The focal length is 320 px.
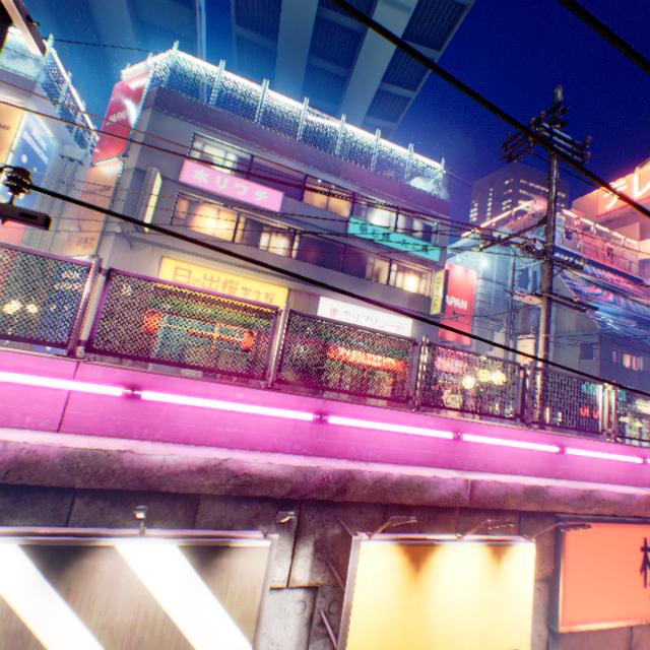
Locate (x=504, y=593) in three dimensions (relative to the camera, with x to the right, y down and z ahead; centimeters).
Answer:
(227, 340, 412)

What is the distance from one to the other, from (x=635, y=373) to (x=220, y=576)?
28.7 m

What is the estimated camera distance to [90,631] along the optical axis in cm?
273

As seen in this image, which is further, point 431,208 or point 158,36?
point 158,36

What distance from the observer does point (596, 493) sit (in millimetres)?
5492

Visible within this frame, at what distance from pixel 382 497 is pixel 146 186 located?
14.3 meters

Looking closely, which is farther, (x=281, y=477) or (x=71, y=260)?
(x=71, y=260)

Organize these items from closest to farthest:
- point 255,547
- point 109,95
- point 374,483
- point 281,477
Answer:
point 255,547 < point 281,477 < point 374,483 < point 109,95

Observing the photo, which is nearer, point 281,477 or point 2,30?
point 2,30

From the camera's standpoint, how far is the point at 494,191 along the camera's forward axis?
75.7 meters

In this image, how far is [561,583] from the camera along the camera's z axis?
5105 millimetres

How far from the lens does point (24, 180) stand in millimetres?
2164

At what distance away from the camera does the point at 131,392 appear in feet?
12.1

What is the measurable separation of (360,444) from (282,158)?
15.4 m

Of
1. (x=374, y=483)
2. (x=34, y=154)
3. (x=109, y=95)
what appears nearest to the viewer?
(x=374, y=483)

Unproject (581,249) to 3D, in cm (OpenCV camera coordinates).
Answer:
(2532, -747, 3209)

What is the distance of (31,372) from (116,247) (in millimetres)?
11764

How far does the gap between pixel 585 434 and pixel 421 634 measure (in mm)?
23670

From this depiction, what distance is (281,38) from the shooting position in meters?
21.7

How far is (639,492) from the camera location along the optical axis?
588 cm

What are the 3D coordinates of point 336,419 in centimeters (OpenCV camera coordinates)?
(16, 130, 445)

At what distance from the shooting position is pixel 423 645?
12.1 ft

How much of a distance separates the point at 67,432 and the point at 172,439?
108 cm
